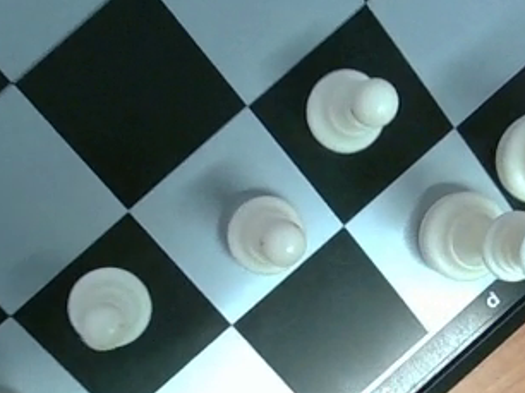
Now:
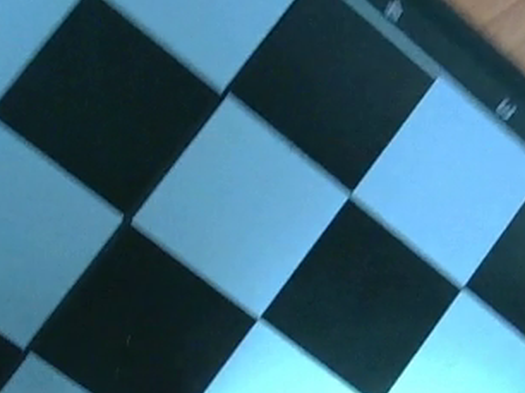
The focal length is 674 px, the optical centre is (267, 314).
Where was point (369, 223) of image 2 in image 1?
out of view
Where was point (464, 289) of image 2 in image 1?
out of view
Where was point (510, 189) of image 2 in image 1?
out of view
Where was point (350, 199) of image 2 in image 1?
out of view
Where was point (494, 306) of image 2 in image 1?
out of view
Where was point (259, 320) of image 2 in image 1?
out of view
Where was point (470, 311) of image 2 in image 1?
out of view
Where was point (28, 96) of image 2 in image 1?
out of view
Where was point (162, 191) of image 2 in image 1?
out of view
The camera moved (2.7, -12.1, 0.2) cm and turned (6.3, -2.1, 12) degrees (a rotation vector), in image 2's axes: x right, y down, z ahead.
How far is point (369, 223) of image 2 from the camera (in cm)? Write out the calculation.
In image 1: out of view, so can't triangulate
Depth by eye ~ 13.9 cm
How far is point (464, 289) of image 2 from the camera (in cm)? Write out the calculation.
In image 1: out of view, so can't triangulate
Depth by eye ~ 14.3 cm
